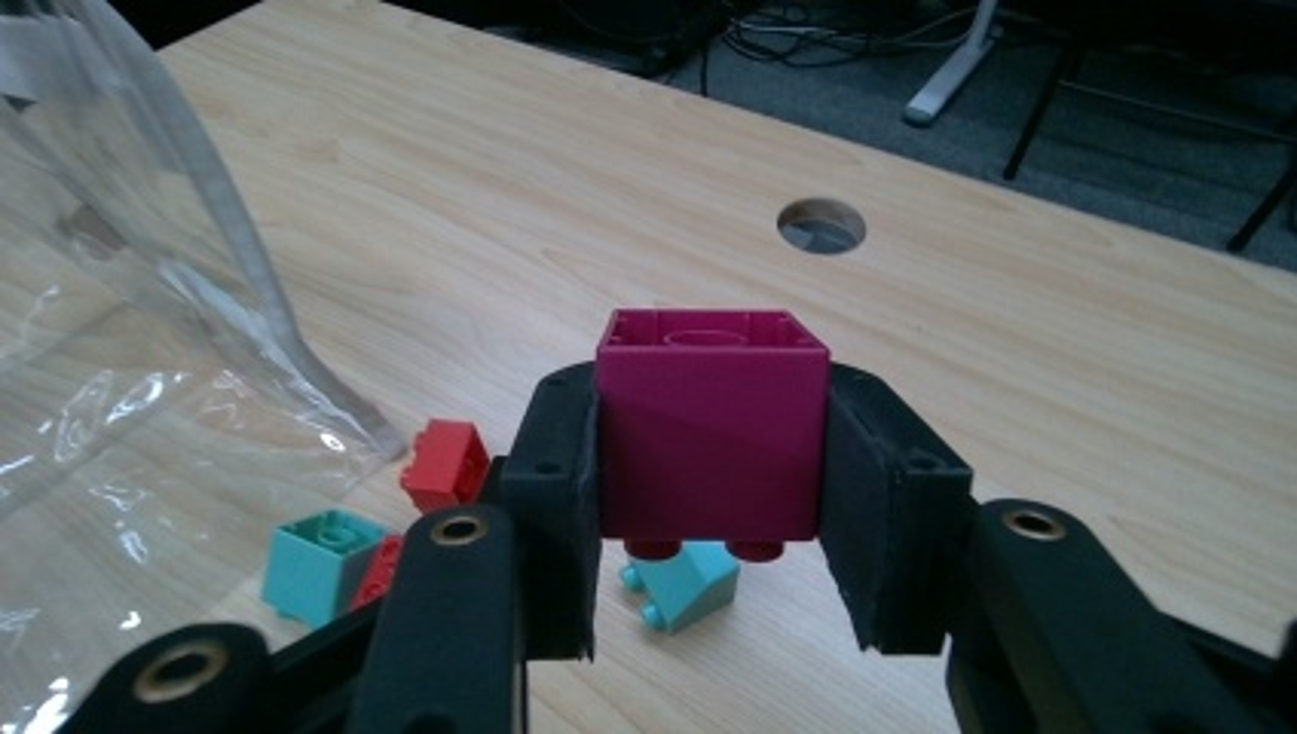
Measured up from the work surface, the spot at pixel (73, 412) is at 0.0 centimetres.
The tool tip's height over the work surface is 15.7 centimetres.
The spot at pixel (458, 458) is 3.1 centimetres above the work surface.
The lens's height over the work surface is 25.0 centimetres.
